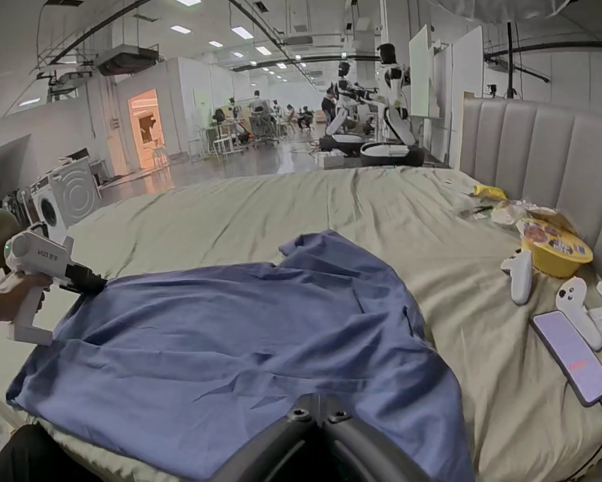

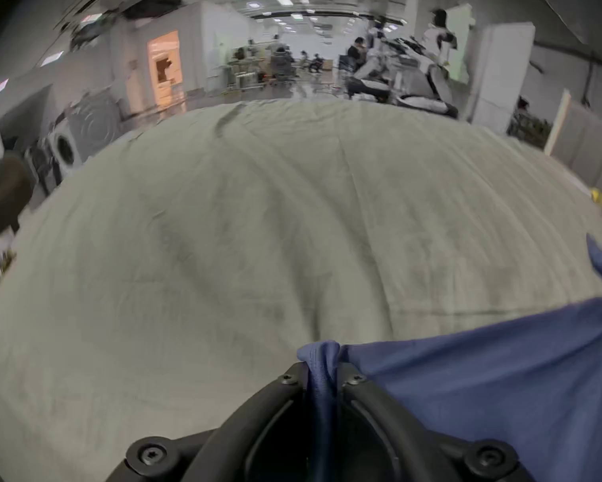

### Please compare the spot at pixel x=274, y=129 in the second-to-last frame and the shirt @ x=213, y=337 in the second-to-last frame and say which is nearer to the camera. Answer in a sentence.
That would be the shirt @ x=213, y=337 in the second-to-last frame.

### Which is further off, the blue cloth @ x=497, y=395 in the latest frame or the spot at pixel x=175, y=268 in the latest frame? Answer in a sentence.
The farther one is the spot at pixel x=175, y=268 in the latest frame.

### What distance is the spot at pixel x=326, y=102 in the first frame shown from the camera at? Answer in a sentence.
It's 4.74 metres away.

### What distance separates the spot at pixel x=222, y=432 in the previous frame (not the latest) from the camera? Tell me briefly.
Approximately 0.20 metres.

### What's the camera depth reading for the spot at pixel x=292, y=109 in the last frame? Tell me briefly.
0.50 metres or so.

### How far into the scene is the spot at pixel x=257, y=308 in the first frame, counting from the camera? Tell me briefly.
0.37 metres, roughly.

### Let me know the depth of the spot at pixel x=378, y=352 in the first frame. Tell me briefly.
Somewhere near 0.24 metres.

